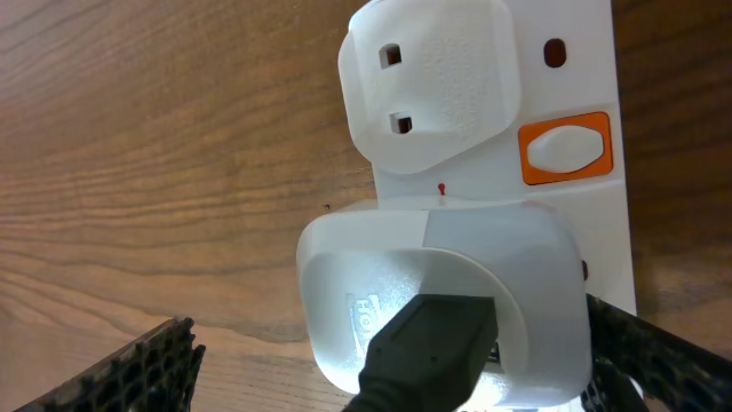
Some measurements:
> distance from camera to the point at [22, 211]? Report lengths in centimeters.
28 cm
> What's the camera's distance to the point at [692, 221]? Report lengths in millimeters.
101 mm
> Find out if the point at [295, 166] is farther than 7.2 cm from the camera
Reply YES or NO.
YES
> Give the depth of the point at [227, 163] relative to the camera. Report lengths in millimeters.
174 mm
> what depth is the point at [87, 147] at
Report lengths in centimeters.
22 cm
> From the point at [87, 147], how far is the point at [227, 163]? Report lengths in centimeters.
11 cm
